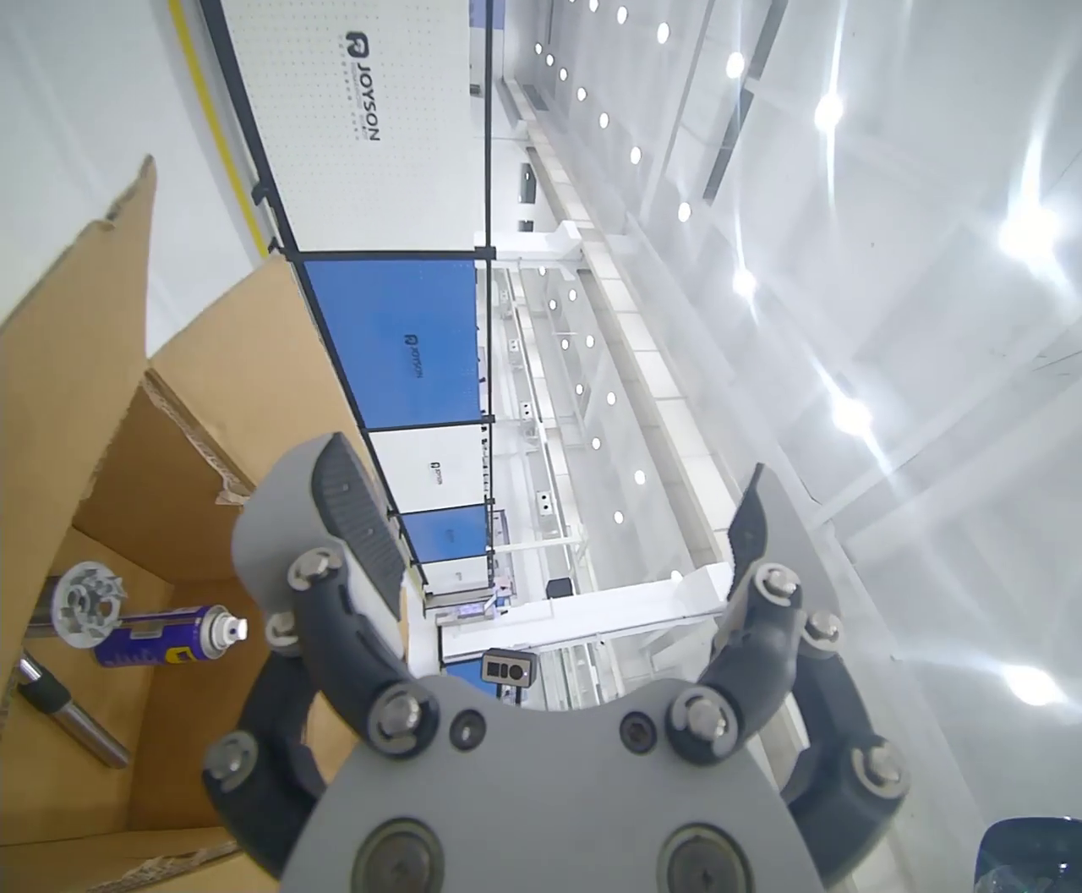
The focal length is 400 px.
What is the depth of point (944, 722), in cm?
322.6
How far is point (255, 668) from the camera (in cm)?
37.1
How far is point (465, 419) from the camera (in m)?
3.283
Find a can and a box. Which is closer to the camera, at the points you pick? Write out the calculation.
Can: at (186, 633), depth: about 30.5 cm
Box: at (129, 460), depth: about 24.3 cm
Depths: 24.3 < 30.5
Closer: box
